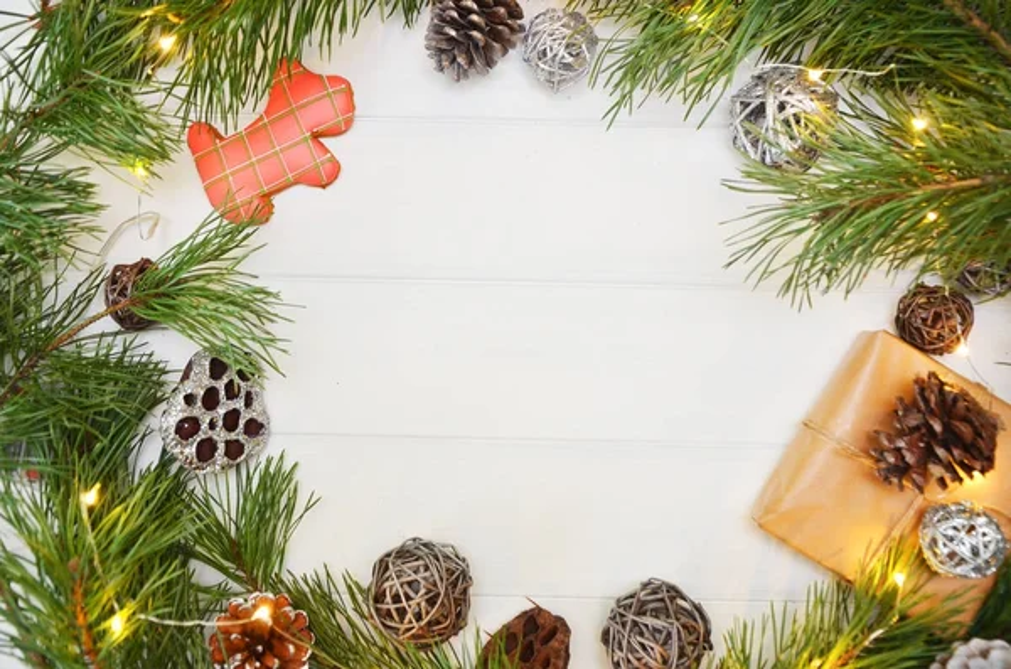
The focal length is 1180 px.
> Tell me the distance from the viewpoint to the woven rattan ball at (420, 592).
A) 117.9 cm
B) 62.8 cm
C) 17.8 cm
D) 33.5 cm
B
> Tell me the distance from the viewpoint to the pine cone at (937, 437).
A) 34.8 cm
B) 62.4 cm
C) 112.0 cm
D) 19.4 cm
B
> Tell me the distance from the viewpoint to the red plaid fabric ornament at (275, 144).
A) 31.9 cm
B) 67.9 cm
B
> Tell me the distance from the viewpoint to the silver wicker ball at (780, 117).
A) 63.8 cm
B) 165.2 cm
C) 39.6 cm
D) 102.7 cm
A
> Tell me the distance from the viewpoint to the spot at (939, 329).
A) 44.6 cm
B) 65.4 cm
B
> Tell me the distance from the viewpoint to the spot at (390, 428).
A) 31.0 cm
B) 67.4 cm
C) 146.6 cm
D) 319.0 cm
B
